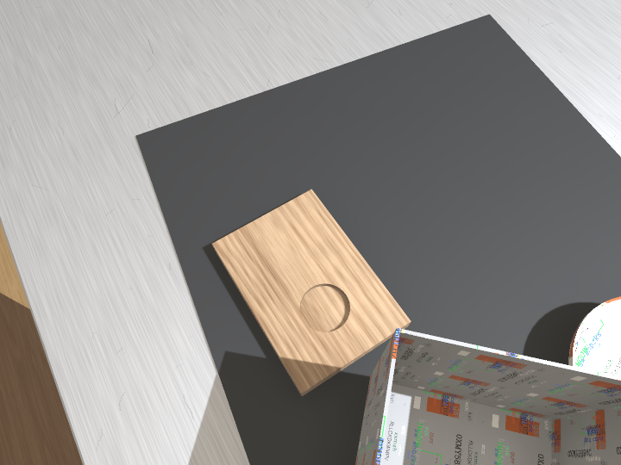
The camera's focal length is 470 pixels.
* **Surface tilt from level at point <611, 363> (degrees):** 0 deg
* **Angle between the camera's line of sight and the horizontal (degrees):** 63 deg
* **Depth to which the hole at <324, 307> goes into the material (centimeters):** 0.5 cm
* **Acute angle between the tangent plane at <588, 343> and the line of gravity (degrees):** 58 deg
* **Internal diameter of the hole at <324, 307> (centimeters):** 3.6 cm
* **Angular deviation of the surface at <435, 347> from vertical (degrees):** 0 deg
